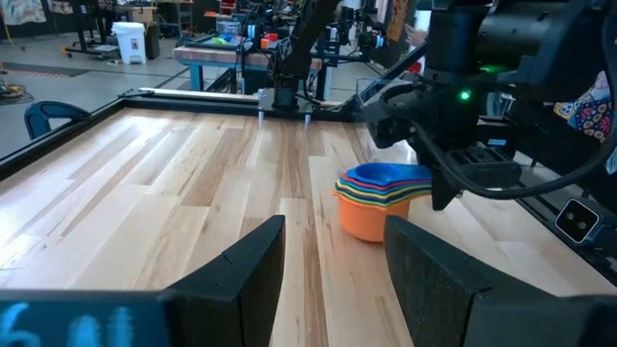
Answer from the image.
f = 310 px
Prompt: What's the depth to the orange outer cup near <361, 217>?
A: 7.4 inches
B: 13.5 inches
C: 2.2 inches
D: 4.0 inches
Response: B: 13.5 inches

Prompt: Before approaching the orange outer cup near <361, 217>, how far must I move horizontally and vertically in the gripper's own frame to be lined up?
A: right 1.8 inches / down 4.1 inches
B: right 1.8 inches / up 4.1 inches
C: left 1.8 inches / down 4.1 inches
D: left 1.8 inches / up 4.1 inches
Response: A: right 1.8 inches / down 4.1 inches

